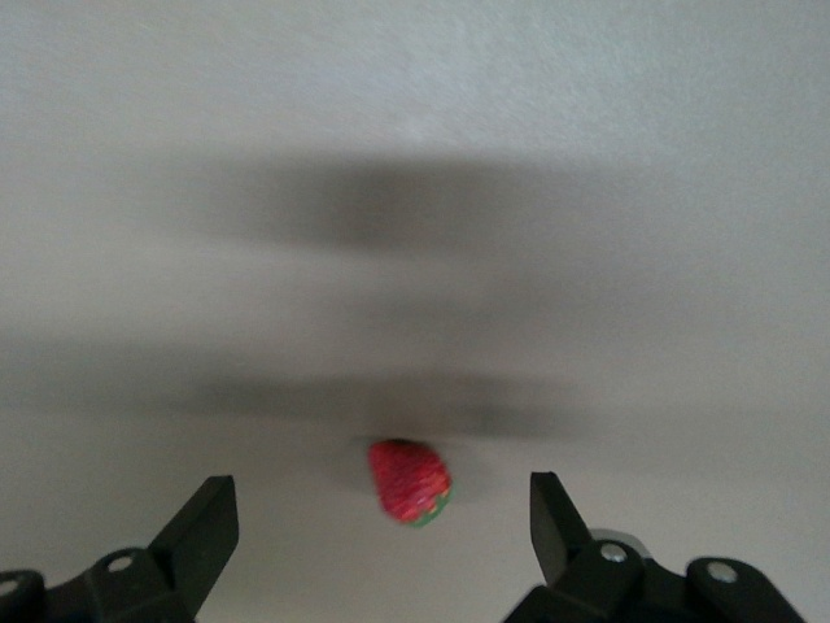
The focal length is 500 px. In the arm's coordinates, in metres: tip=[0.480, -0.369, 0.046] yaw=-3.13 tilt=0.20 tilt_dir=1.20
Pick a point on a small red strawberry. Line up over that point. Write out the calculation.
Small red strawberry: pixel (413, 483)
Going straight down, the gripper lands at: (402, 410)
Error right in the picture ≈ 0.006 m
Error up in the picture ≈ -0.026 m
Picture right, in the arm's axes = (cos(yaw), sin(yaw)) = (cos(-3.13), sin(-3.13)) = (-1.000, -0.012)
Picture up, in the arm's axes = (-sin(yaw), cos(yaw)) = (0.012, -1.000)
Move = error right × picture right + error up × picture up = 0.006 × (-1.000, -0.012) + (-0.026) × (0.012, -1.000) = (-0.006, 0.026) m
Target = tip + move = (0.480, -0.369) + (-0.006, 0.026) = (0.474, -0.343) m
Distance to move = √((-0.006)² + 0.026²) = 0.027 m
Lined up to begin with (within 0.02 m)? 0.027 ≥ 0.02, so no
